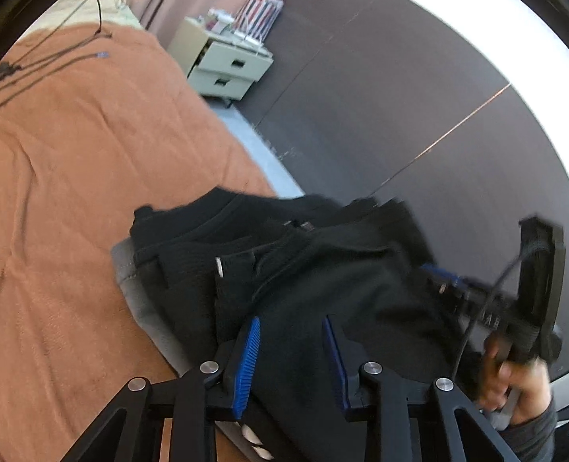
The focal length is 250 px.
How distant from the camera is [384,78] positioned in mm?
870

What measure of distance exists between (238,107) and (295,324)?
1.521m

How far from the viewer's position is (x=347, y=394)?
0.206 ft

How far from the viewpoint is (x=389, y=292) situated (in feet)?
0.687

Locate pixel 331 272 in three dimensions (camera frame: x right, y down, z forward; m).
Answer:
(0.037, 0.032, 0.186)

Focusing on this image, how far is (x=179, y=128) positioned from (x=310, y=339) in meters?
0.311

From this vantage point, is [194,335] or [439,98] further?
[439,98]

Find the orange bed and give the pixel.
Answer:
(67, 172)

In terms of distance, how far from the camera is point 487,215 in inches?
29.91

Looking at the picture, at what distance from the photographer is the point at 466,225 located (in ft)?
2.721

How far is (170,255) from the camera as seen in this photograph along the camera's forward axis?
0.127 meters

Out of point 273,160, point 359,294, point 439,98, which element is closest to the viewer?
point 359,294

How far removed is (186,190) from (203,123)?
0.475 feet

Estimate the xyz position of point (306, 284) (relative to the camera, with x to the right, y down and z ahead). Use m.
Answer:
(0.015, 0.037, 0.167)

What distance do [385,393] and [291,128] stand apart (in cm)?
130.4

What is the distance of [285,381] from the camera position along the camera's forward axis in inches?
4.76

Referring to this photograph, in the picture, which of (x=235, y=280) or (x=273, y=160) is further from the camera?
(x=273, y=160)

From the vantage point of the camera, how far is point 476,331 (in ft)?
2.821
